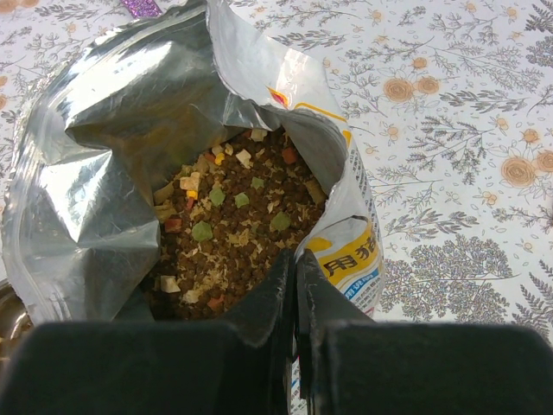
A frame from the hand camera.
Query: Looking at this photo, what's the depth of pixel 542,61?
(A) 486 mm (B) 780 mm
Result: A
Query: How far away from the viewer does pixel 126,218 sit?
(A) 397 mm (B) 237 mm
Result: B
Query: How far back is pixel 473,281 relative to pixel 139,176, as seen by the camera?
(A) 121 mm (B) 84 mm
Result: A
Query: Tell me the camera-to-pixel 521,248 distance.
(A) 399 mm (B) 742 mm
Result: A
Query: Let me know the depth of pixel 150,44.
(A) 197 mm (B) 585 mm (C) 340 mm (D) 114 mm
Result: A
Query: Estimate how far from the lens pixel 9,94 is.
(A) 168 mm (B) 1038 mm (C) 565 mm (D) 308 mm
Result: C
